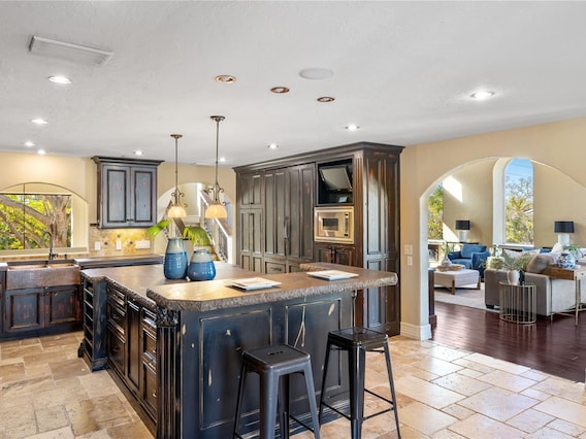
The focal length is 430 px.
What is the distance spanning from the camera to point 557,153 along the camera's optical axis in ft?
13.1

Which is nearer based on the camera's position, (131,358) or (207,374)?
(207,374)

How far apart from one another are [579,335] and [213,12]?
5.82 m

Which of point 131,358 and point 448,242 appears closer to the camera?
point 131,358

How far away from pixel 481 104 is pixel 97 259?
5.07 meters

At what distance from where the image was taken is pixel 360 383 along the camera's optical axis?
277cm

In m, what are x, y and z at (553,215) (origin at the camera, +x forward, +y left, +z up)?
(10.11, -6.04, 0.08)

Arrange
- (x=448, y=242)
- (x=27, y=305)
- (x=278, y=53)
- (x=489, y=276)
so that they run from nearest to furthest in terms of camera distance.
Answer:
(x=278, y=53) → (x=27, y=305) → (x=489, y=276) → (x=448, y=242)

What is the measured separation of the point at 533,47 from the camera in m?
2.26

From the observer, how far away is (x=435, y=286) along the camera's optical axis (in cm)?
881

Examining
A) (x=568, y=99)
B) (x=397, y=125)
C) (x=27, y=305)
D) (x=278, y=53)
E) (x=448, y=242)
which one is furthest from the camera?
(x=448, y=242)

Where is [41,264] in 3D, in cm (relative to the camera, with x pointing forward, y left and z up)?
(585, 341, -61)

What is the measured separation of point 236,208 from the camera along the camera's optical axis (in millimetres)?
7787

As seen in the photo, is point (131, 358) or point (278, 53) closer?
point (278, 53)

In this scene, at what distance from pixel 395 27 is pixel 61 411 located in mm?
3517

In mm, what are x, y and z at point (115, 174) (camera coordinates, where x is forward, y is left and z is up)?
(6206, 2557, 645)

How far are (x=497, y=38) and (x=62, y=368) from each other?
4568 mm

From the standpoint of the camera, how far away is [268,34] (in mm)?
2065

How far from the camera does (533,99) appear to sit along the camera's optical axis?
3230 mm

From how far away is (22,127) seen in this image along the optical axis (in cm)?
412

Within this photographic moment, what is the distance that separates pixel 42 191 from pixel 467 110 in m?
5.59

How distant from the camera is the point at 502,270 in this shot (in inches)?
267

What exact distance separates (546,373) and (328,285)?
2737 mm
